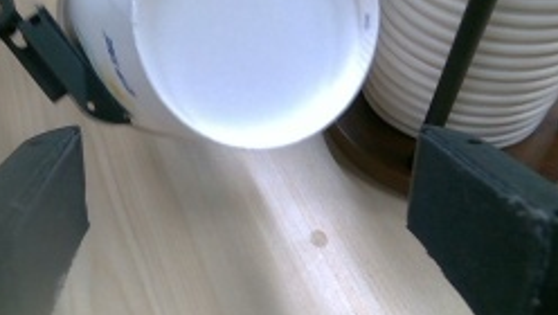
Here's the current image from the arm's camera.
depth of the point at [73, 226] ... 3.3 in
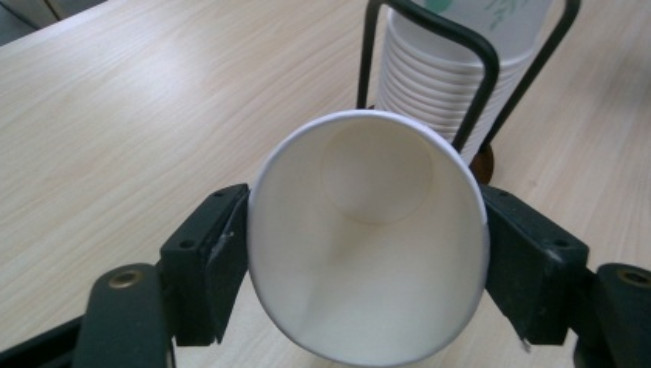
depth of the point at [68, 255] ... 8.1 in
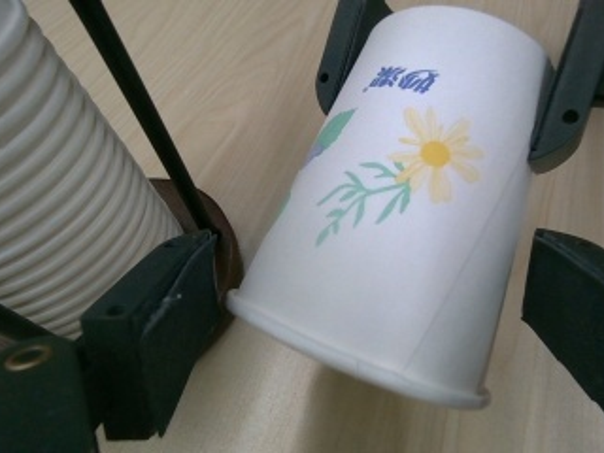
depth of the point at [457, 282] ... 2.9 in
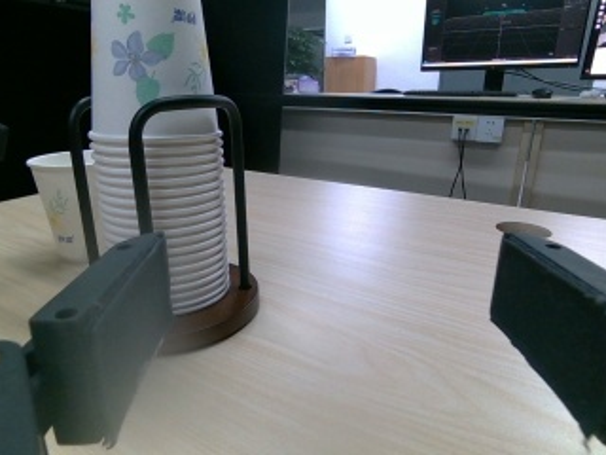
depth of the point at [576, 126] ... 52.2 in
